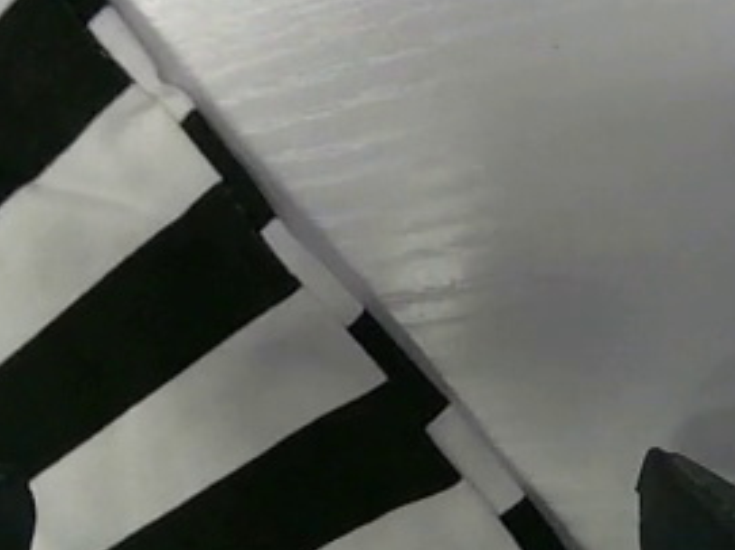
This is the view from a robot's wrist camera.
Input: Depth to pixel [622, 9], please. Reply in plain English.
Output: 135 millimetres, roughly.
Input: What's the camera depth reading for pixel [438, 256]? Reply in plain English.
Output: I'd estimate 152 millimetres.
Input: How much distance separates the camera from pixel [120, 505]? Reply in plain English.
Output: Its depth is about 183 millimetres.
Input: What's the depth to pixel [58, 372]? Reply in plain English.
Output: That's 177 millimetres.
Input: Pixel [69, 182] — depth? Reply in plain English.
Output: The depth is 165 millimetres.
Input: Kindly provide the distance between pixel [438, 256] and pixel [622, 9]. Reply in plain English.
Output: Around 41 millimetres.
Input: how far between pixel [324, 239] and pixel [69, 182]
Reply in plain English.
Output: 42 millimetres
